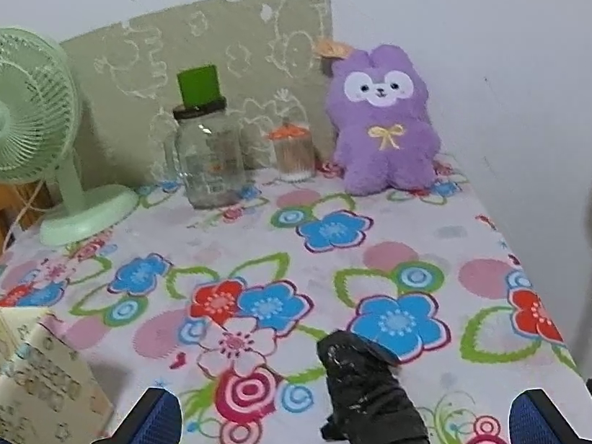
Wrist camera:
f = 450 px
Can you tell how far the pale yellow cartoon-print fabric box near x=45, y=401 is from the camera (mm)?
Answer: ~214 mm
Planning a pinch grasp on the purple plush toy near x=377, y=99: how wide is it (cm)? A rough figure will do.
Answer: ~12 cm
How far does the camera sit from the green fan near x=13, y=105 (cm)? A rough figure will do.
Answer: ~40 cm
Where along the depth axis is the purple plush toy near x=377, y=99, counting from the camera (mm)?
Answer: ~536 mm
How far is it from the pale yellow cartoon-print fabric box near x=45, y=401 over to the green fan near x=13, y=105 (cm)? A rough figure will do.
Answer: ~40 cm
